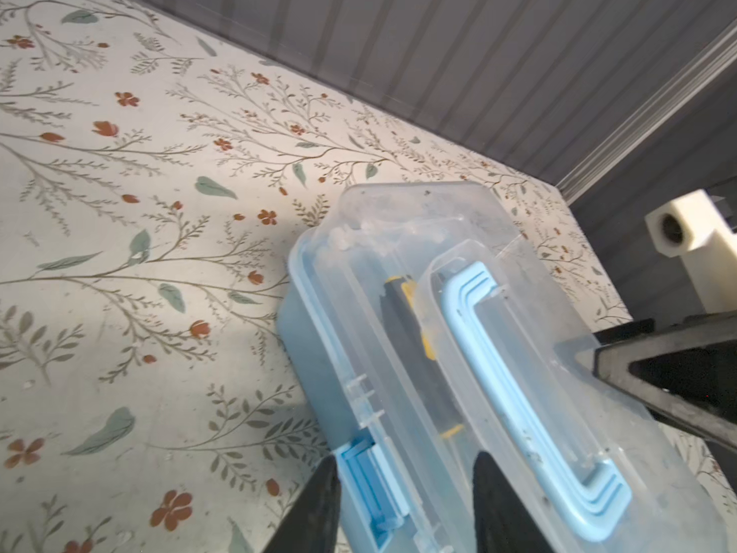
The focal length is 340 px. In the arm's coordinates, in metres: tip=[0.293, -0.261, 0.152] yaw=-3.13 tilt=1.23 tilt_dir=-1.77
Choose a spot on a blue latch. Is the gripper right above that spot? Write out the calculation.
Blue latch: at (371, 479)
Where the gripper would land: (273, 531)
Gap right in the picture ≈ 0.023 m
Gap up in the picture ≈ 0.014 m
Picture right, in the arm's axes = (cos(yaw), sin(yaw)) = (cos(-3.13), sin(-3.13)) = (-1.000, -0.012)
Picture up, in the arm's axes = (-sin(yaw), cos(yaw)) = (0.012, -1.000)
Move = gap right × picture right + gap up × picture up = 0.023 × (-1.000, -0.012) + 0.014 × (0.012, -1.000) = (-0.023, -0.014) m
Target = tip + move = (0.293, -0.261) + (-0.023, -0.014) = (0.270, -0.275) m
Length of the move = √((-0.023)² + (-0.014)²) = 0.027 m
Lined up (within 0.02 m)? 0.027 ≥ 0.02, so no
